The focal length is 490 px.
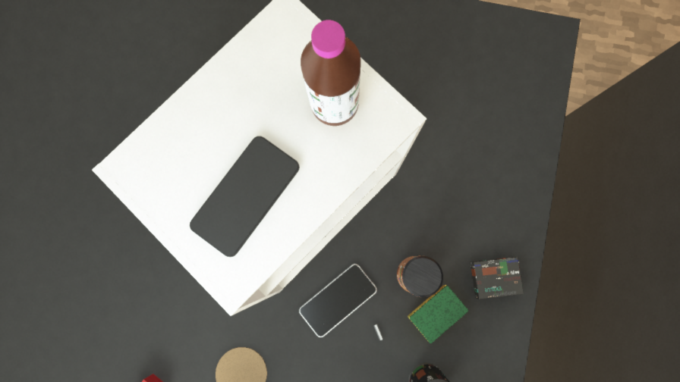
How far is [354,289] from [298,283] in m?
0.113

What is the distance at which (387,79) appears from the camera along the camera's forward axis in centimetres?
104.3

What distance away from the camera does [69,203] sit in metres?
1.021

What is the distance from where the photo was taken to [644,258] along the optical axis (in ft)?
3.405

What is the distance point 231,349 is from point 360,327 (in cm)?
26.2

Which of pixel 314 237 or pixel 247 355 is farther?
pixel 247 355

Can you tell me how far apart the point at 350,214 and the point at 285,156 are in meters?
0.416

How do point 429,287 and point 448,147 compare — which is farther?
point 448,147

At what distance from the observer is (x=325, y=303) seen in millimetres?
973

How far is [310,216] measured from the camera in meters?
0.595

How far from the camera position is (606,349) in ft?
3.650

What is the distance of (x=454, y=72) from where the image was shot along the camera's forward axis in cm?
104.2

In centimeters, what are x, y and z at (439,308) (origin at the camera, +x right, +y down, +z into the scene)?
(19.4, 22.8, 94.7)

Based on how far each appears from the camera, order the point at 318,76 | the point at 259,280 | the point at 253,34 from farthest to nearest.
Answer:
the point at 253,34
the point at 259,280
the point at 318,76

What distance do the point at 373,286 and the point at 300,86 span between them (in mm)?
497

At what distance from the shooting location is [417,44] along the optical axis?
1.052 meters

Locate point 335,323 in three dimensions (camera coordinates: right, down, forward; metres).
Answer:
(-0.008, 0.263, 0.968)
